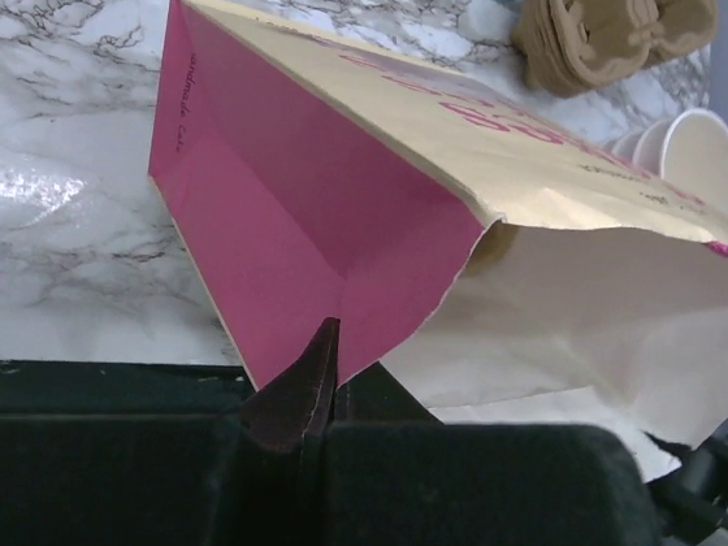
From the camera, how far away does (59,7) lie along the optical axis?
1.007 feet

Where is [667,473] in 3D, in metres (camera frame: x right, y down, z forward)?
(0.233, 0.154, 0.387)

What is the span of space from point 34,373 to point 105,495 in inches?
12.83

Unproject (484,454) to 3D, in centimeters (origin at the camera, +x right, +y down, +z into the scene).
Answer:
(0.8, 1.2, 3.3)

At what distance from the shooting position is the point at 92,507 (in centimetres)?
3.1

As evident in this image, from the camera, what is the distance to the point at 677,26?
0.504 meters

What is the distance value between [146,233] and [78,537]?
0.327 meters

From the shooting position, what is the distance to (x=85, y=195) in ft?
1.024

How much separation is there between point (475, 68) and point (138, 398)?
1.297ft

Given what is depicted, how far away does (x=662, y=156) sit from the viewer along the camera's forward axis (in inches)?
10.98

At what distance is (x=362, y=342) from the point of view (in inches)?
4.43

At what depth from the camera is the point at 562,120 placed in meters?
0.528

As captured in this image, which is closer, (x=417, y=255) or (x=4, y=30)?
(x=417, y=255)

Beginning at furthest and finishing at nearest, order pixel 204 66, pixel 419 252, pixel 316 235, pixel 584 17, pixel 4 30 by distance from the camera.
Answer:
pixel 584 17, pixel 4 30, pixel 204 66, pixel 316 235, pixel 419 252

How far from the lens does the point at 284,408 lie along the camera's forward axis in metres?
0.085

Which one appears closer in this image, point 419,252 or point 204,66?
point 419,252

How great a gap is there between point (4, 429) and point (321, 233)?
0.359 ft

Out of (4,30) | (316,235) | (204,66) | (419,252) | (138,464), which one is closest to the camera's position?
(138,464)

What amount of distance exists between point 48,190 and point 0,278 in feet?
0.190

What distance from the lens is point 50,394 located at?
0.994 feet

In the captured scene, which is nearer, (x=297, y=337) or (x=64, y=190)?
(x=297, y=337)

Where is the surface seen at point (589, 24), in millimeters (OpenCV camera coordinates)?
(213, -235, 474)

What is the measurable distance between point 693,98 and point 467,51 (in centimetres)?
38.5
